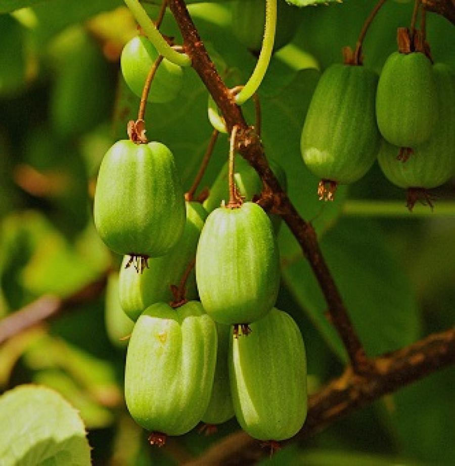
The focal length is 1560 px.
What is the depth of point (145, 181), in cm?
32.9
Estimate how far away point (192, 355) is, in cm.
33.3
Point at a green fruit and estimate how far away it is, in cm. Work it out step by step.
Position in the image: (170, 368)
Edges: (161, 431), (179, 307)
Size in pixels = √((179 - 161)² + (431 - 307)²) = 125 px
Actual size ≈ 2.7 cm
Depth = focal length · actual size / size in pixels = 1560 · 2.7 / 125 = 33.7 cm
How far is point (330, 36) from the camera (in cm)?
44.3
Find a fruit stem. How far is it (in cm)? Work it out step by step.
Position in the image: (232, 184)
Edges: (232, 128), (233, 207)
Size in pixels = √((233 - 232)² + (207 - 128)²) = 79 px
Actual size ≈ 1.7 cm
Depth = focal length · actual size / size in pixels = 1560 · 1.7 / 79 = 33.6 cm
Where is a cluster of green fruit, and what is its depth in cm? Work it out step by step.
Position in the image: (227, 288)
Edges: (124, 49), (255, 437)
Size in pixels = √((255 - 124)² + (437 - 49)²) = 410 px
Actual size ≈ 8.8 cm
Depth = focal length · actual size / size in pixels = 1560 · 8.8 / 410 = 33.5 cm
